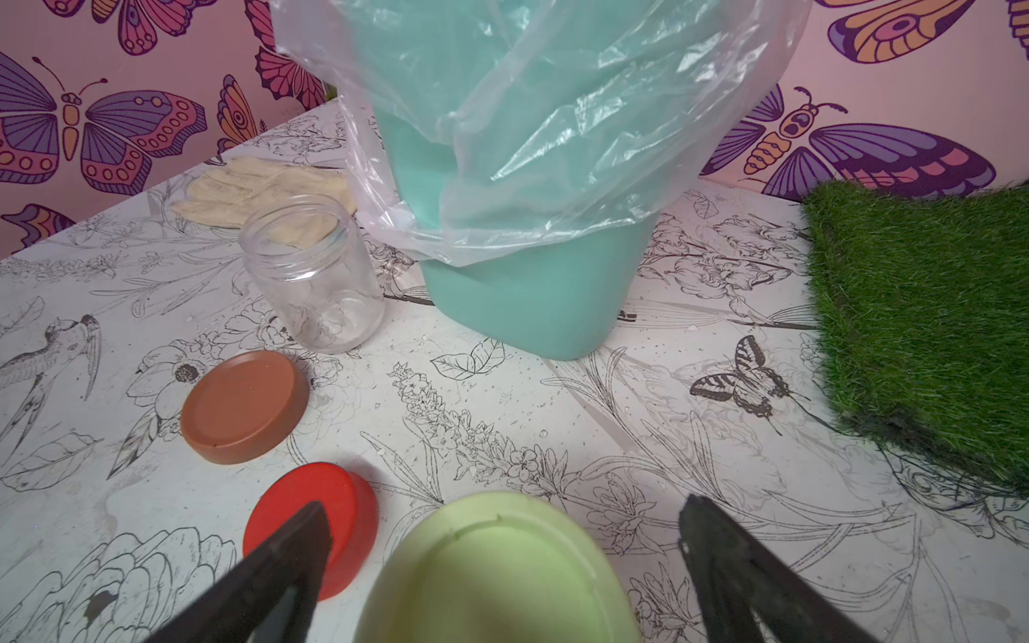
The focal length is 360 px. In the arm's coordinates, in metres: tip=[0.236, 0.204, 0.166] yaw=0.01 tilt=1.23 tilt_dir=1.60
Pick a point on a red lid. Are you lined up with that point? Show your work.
Red lid: at (323, 483)
Going straight down, the gripper lands at: (510, 550)
Error right in the image ≈ -0.119 m
Error up in the image ≈ 0.055 m
Image right, in the arm's axes = (cos(yaw), sin(yaw)) = (cos(0.01), sin(0.01)) = (1.000, 0.010)
Image up, in the arm's axes = (-sin(yaw), cos(yaw)) = (-0.010, 1.000)
Move = error right × image right + error up × image up = -0.119 × (1.000, 0.010) + 0.055 × (-0.010, 1.000) = (-0.120, 0.054) m
Target = tip + move = (0.236, 0.204) + (-0.120, 0.054) = (0.116, 0.258) m
Length of the move = √((-0.120)² + 0.054²) = 0.132 m
Lined up (within 0.02 m)? 0.132 ≥ 0.02, so no
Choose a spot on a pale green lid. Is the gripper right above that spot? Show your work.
Pale green lid: at (498, 572)
Going straight down, the gripper lands at: (510, 550)
Error right in the image ≈ -0.003 m
Error up in the image ≈ -0.005 m
Image right, in the arm's axes = (cos(yaw), sin(yaw)) = (cos(0.01), sin(0.01)) = (1.000, 0.010)
Image up, in the arm's axes = (-sin(yaw), cos(yaw)) = (-0.010, 1.000)
Move = error right × image right + error up × image up = -0.003 × (1.000, 0.010) + (-0.005) × (-0.010, 1.000) = (-0.003, -0.005) m
Target = tip + move = (0.236, 0.204) + (-0.003, -0.005) = (0.233, 0.199) m
Length of the move = √((-0.003)² + (-0.005)²) = 0.006 m
Lined up (within 0.02 m)? 0.006 < 0.02, so yes
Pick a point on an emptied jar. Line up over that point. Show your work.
Emptied jar: at (305, 253)
Going straight down, the gripper lands at: (510, 550)
Error right in the image ≈ -0.141 m
Error up in the image ≈ 0.170 m
Image right, in the arm's axes = (cos(yaw), sin(yaw)) = (cos(0.01), sin(0.01)) = (1.000, 0.010)
Image up, in the arm's axes = (-sin(yaw), cos(yaw)) = (-0.010, 1.000)
Move = error right × image right + error up × image up = -0.141 × (1.000, 0.010) + 0.170 × (-0.010, 1.000) = (-0.143, 0.169) m
Target = tip + move = (0.236, 0.204) + (-0.143, 0.169) = (0.093, 0.373) m
Length of the move = √((-0.143)² + 0.169²) = 0.221 m
Lined up before moving (within 0.02 m)? 0.221 ≥ 0.02, so no
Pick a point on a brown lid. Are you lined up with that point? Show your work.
Brown lid: at (244, 405)
Going straight down, the gripper lands at: (510, 550)
Error right in the image ≈ -0.203 m
Error up in the image ≈ 0.111 m
Image right, in the arm's axes = (cos(yaw), sin(yaw)) = (cos(0.01), sin(0.01)) = (1.000, 0.010)
Image up, in the arm's axes = (-sin(yaw), cos(yaw)) = (-0.010, 1.000)
Move = error right × image right + error up × image up = -0.203 × (1.000, 0.010) + 0.111 × (-0.010, 1.000) = (-0.204, 0.109) m
Target = tip + move = (0.236, 0.204) + (-0.204, 0.109) = (0.032, 0.313) m
Length of the move = √((-0.204)² + 0.109²) = 0.231 m
Lined up (within 0.02 m)? 0.231 ≥ 0.02, so no
